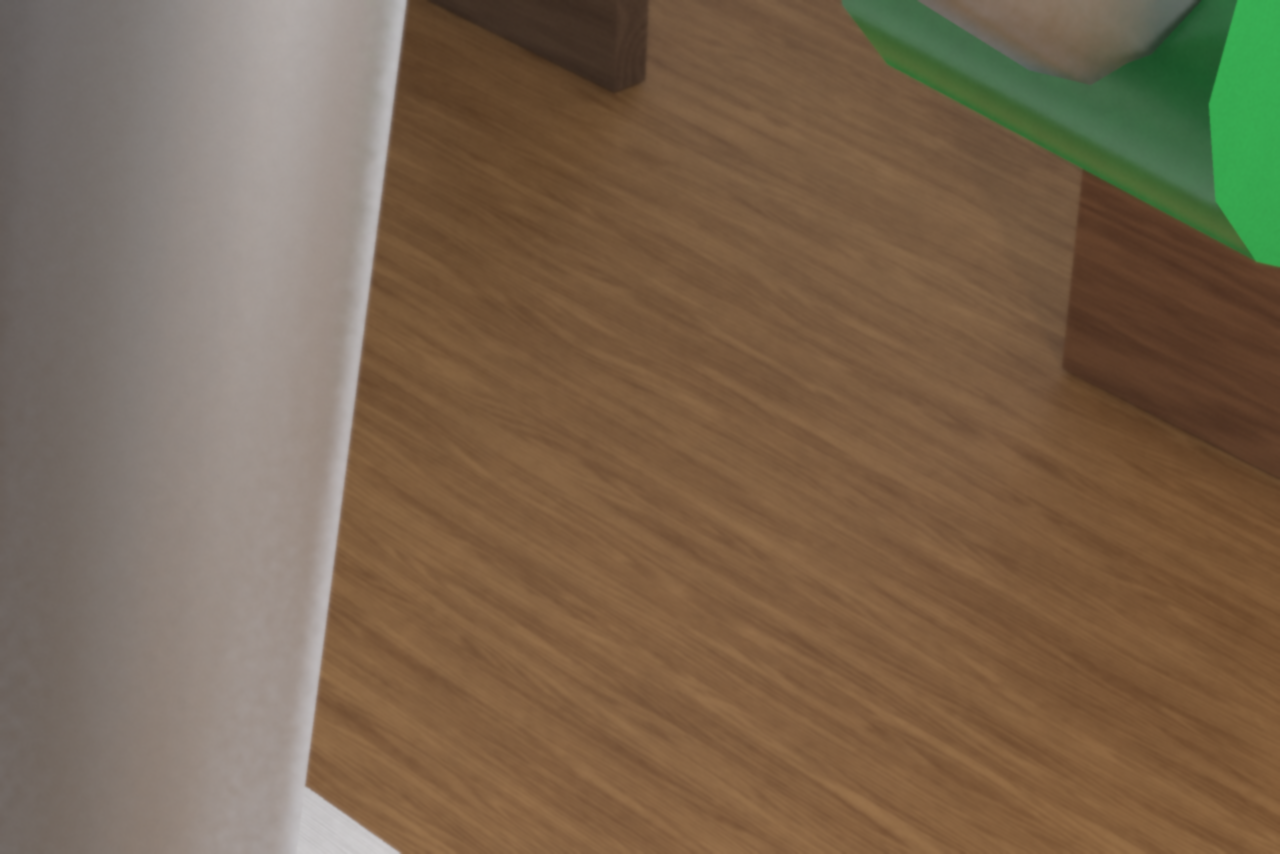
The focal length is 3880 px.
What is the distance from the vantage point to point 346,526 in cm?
254.8

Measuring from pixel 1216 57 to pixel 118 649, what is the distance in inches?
9.66

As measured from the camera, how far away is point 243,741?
505 mm

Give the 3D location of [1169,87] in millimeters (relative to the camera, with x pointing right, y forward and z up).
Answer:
(90, 657, 58)

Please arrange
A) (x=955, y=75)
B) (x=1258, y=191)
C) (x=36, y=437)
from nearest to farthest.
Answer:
(x=36, y=437)
(x=1258, y=191)
(x=955, y=75)

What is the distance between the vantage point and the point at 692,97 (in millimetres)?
3129

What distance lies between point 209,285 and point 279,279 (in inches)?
0.40

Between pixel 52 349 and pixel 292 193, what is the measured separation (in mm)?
35

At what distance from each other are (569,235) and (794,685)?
61.0 cm

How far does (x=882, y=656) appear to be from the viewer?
2.438 metres

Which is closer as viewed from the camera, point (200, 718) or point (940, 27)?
point (200, 718)

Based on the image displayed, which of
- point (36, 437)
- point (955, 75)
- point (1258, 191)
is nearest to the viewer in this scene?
point (36, 437)

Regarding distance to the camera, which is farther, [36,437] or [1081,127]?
[1081,127]

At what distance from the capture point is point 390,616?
2.457 metres

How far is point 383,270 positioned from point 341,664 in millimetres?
519

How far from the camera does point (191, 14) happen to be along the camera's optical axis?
451 millimetres

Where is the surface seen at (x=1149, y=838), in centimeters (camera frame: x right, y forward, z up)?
(30.0, 228.2, -24.2)

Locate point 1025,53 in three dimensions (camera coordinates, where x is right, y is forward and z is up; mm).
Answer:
(66, 666, 64)

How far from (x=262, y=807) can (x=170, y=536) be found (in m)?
0.049

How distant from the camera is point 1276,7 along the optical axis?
0.651m

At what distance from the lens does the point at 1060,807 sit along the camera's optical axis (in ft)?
7.564

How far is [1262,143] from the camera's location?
2.180 feet

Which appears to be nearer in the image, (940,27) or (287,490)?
(287,490)
